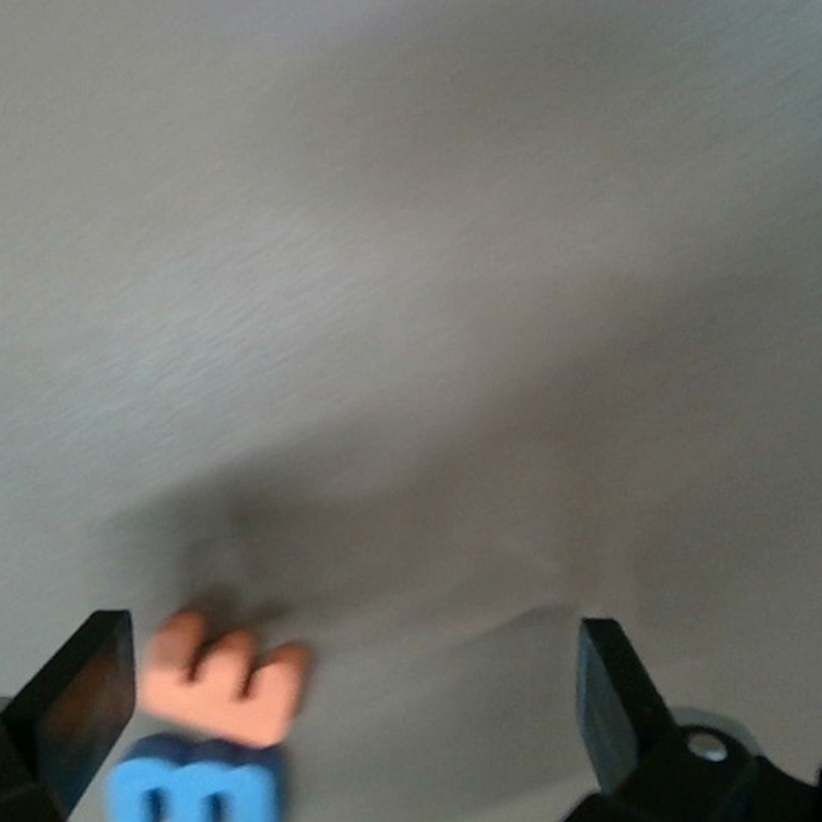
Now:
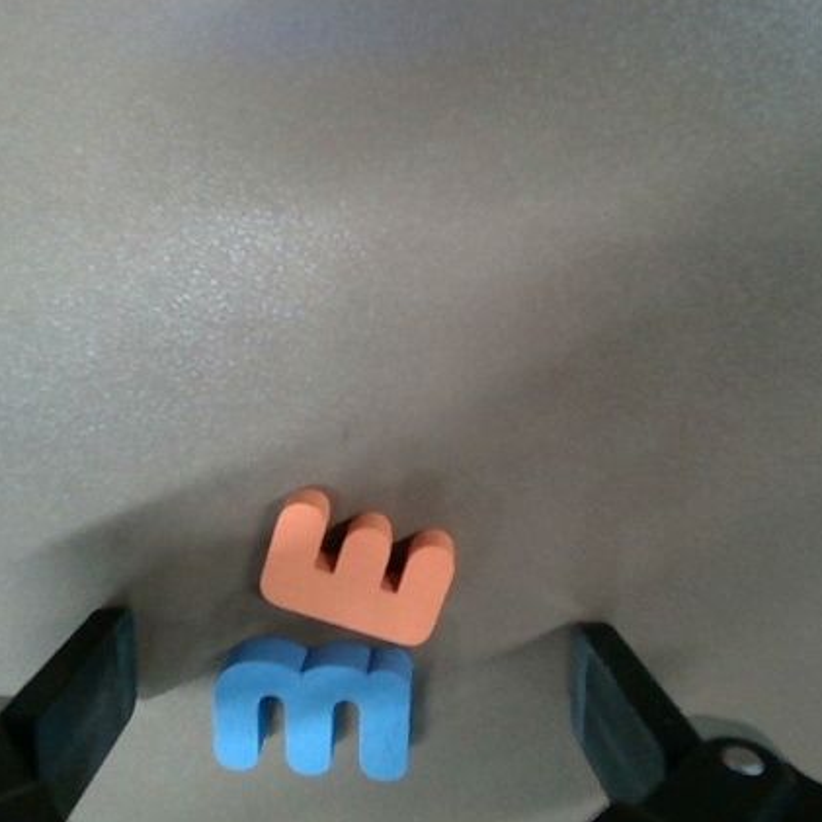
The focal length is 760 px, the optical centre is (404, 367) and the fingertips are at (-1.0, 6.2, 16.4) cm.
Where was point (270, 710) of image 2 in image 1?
[158, 799]
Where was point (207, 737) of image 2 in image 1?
[112, 821]
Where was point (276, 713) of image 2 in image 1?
[163, 802]
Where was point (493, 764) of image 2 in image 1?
out of view
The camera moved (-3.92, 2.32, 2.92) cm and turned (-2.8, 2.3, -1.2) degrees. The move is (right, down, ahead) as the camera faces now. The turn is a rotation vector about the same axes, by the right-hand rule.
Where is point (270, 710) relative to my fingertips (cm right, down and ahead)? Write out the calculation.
In image 1: (158, 799)
Lens distortion: small
Corrected for the turn = (158, 799) rotated by (2.8, -2.3, 1.2) degrees = (122, 751)
Parallax in x = 122 - 270 = -148 px
Pixels from centre = 122 - 404 = -282 px
Depth = (focal length * move right - pixels from centre * move ahead) / parallax = (760 * (-3.92) - (-282) * 2.92) / (-148) = (-2979.2 - (-823.44)) / (-148) = -2155.76 / (-148) = 14.6 cm
Right of the camera = (x - centre x) * depth / focal length = (270 - 404) * 14.6 / 760 = -2.6 cm
Down from the camera = (y - centre y) * depth / focal length = (710 - 367) * 14.6 / 760 = 6.6 cm
From the fingertips = (right, down, depth) - fingertips = (-2.6, 6.6, 14.6) - (-1.0, 6.2, 16.4) = (-1.6, 0.4, -1.8) cm
Between the fingers? yes
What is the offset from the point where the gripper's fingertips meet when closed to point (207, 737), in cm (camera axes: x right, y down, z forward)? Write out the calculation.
In image 1: (112, 821)
Lens distortion: small
Corrected for the turn = (112, 821) rotated by (2.8, -2.3, 1.2) degrees = (76, 773)
Parallax in x = 76 - 207 = -131 px
Pixels from centre = 76 - 404 = -328 px
Depth = (focal length * move right - pixels from centre * move ahead) / parallax = (760 * (-3.92) - (-328) * 2.92) / (-131) = (-2979.2 - (-957.76)) / (-131) = -2021.44 / (-131) = 15.4 cm
Right of the camera = (x - centre x) * depth / focal length = (207 - 404) * 15.4 / 760 = -4.0 cm
Down from the camera = (y - centre y) * depth / focal length = (737 - 367) * 15.4 / 760 = 7.5 cm
From the fingertips = (right, down, depth) - fingertips = (-4.0, 7.5, 15.4) - (-1.0, 6.2, 16.4) = (-3.0, 1.3, -1.0) cm
Between the fingers? maybe
